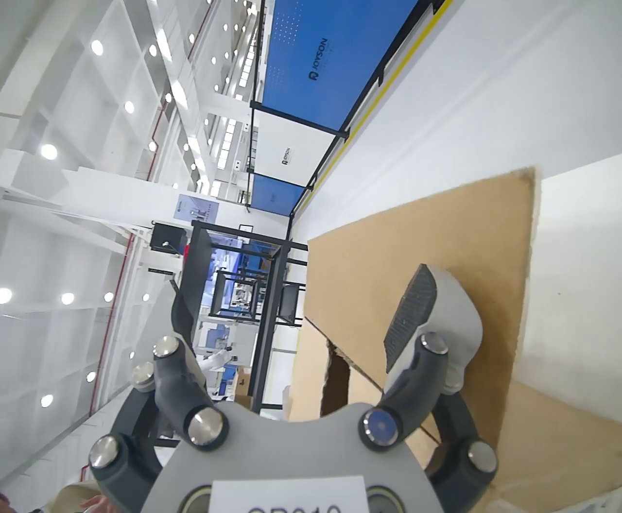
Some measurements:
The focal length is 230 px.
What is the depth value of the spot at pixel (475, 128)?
approx. 1.01 m
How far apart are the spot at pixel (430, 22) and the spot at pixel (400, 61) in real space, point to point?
approx. 0.36 m
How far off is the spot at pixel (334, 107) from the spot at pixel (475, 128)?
approx. 1.85 m
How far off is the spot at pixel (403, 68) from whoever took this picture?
approx. 1.76 m
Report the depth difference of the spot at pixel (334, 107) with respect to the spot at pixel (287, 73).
approx. 0.33 m
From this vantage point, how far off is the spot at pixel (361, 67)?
approx. 2.01 m
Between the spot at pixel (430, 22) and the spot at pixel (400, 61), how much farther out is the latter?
approx. 0.34 m
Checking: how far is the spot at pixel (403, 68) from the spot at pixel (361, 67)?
approx. 0.43 m
